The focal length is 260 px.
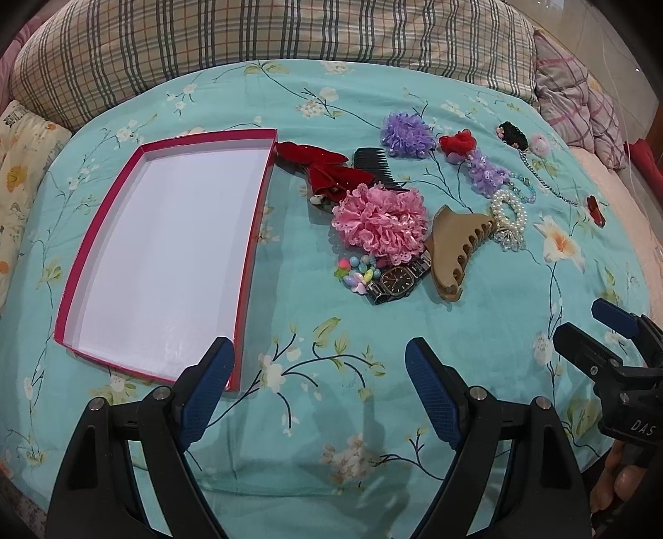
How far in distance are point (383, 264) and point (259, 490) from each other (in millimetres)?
218

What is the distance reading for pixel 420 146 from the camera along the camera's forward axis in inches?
11.11

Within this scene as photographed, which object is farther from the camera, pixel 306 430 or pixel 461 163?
pixel 461 163

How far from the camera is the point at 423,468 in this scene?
0.463 ft

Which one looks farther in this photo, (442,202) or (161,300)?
(442,202)

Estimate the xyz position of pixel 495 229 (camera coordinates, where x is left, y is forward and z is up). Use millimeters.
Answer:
(-193, 231, 47)

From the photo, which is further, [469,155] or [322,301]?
[469,155]

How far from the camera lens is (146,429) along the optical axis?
2.07 inches

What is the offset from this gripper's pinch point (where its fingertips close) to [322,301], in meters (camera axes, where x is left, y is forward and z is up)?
(-0.002, 0.083, 0.011)

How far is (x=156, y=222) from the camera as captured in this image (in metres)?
0.240

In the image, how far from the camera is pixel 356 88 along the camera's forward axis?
1.130 ft

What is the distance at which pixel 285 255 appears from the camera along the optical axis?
232mm

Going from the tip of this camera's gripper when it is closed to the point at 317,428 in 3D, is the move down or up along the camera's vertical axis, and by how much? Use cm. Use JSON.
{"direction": "down", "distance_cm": 7.4}

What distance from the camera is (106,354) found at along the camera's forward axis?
17.0 centimetres

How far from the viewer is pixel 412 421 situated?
0.526 ft

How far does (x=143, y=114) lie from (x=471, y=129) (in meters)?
0.562

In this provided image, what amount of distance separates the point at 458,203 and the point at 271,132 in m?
0.244

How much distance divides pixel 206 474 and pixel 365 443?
0.122 metres

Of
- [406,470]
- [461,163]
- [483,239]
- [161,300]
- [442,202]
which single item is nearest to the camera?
[406,470]

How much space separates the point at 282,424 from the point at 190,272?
15.2cm

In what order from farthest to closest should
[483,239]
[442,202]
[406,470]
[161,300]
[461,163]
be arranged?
[461,163], [442,202], [483,239], [161,300], [406,470]

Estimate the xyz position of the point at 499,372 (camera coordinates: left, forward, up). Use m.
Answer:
(-0.145, 0.159, -0.080)

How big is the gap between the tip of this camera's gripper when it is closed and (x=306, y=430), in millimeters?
81

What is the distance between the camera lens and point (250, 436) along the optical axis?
151 mm

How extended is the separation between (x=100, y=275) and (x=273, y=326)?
8.22 inches

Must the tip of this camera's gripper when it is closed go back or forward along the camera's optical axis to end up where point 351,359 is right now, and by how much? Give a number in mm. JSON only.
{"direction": "forward", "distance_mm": 53}

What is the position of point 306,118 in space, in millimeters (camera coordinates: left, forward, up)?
(19, 328, 227)
